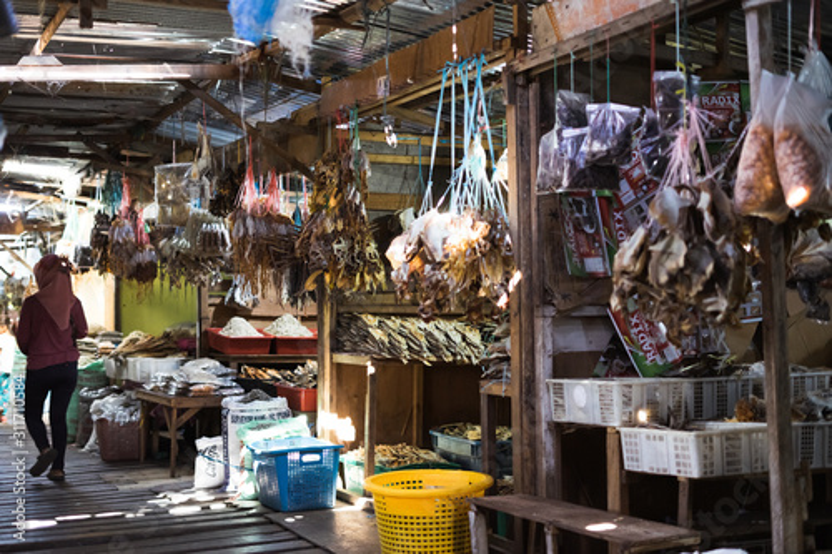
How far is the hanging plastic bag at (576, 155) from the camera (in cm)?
452.3
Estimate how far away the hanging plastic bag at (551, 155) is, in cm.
471.5
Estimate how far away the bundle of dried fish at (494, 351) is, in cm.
575.0
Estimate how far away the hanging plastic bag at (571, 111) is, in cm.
471.5
